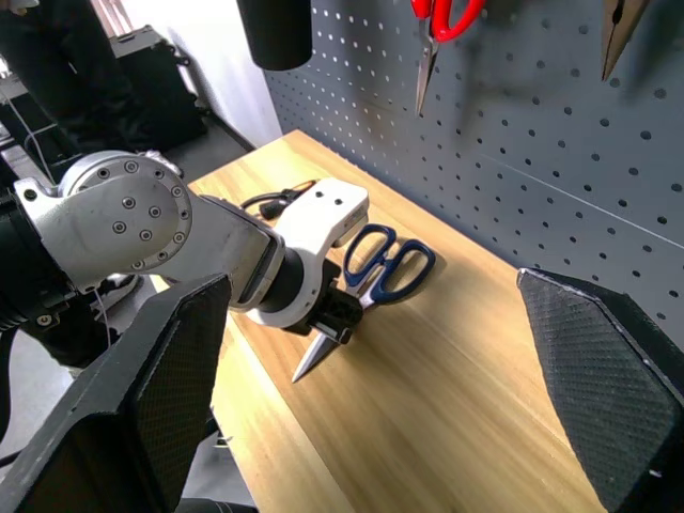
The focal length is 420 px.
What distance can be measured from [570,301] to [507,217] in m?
0.360

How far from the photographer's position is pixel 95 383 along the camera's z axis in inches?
2.44

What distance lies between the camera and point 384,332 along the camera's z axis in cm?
37.9

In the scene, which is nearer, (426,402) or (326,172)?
(426,402)

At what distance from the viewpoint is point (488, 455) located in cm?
29.0

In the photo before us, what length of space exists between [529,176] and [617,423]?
12.54 inches

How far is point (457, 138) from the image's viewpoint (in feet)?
1.303

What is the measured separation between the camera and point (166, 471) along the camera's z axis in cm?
6.7

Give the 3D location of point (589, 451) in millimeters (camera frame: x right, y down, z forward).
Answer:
(46, 36, 76)

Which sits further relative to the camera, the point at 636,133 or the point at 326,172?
the point at 326,172

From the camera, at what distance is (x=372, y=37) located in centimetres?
42.3

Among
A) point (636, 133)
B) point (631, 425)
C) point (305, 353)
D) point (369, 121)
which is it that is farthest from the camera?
point (369, 121)

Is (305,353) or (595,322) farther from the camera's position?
(305,353)

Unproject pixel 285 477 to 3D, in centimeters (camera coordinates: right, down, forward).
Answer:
(-3.9, 16.5, 31.3)

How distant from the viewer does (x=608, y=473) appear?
0.232 ft

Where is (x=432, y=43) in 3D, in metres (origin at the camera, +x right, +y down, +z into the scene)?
(0.063, -0.141, 0.280)

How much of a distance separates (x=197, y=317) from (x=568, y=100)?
28.9 centimetres

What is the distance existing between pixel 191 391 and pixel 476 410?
284 mm

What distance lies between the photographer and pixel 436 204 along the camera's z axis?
47.7 cm

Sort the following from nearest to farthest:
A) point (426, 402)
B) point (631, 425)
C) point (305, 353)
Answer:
point (631, 425)
point (426, 402)
point (305, 353)

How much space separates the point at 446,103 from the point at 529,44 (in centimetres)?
11.2

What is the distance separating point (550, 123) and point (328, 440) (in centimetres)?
28.6

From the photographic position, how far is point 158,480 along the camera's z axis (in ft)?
0.212
